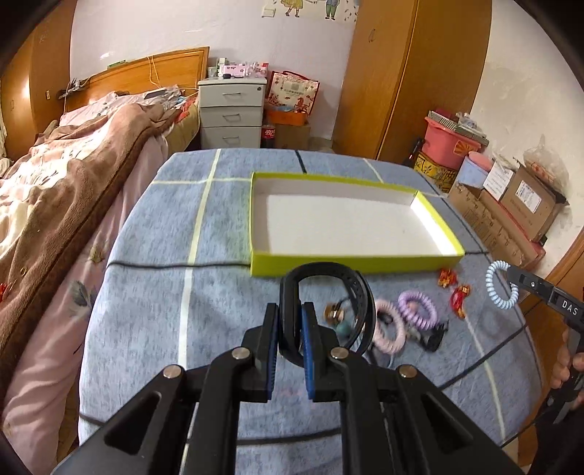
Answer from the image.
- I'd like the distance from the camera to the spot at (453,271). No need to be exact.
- 24 centimetres
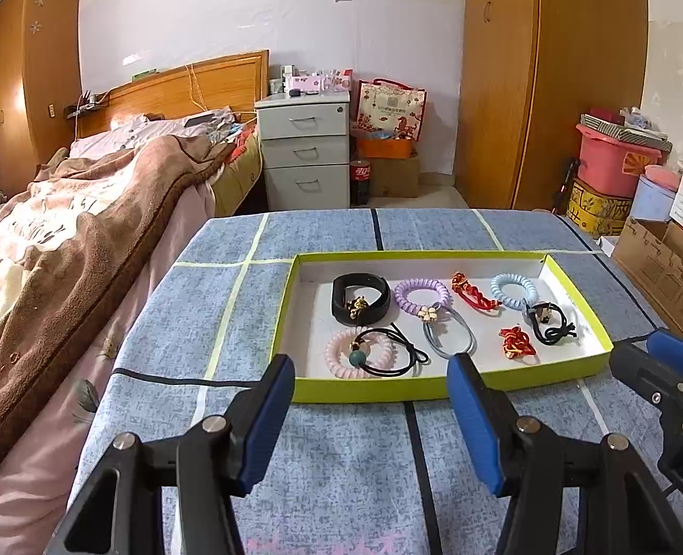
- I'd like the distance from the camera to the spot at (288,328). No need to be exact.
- 27 centimetres
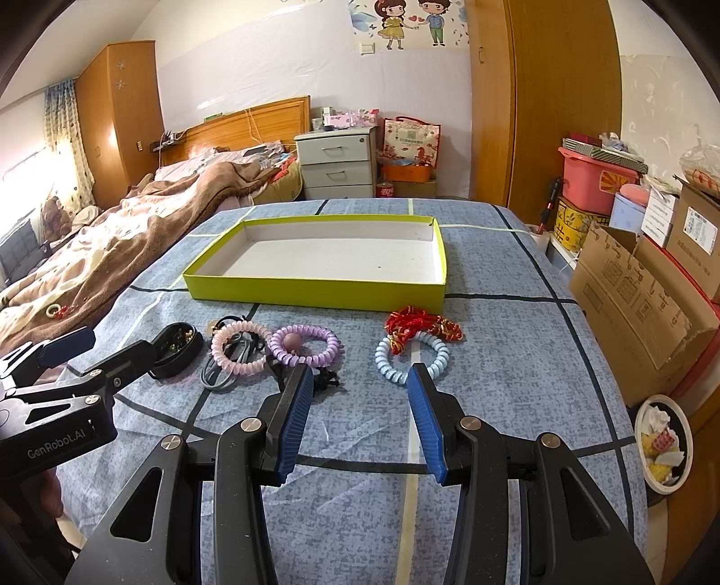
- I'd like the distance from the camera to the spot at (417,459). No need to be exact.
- 14 centimetres
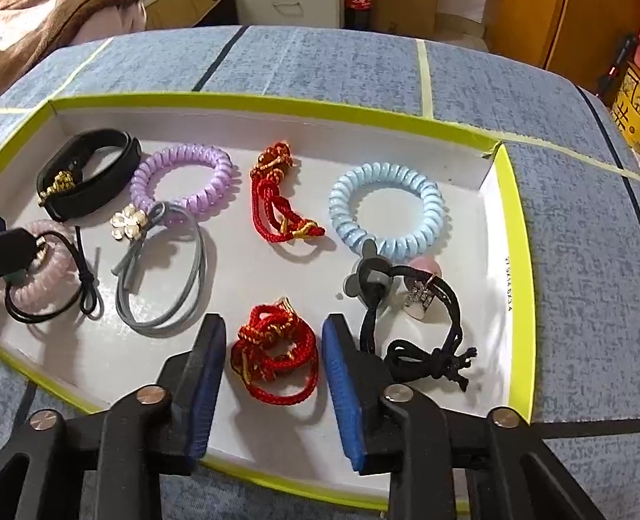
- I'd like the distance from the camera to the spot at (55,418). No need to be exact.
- 6 centimetres
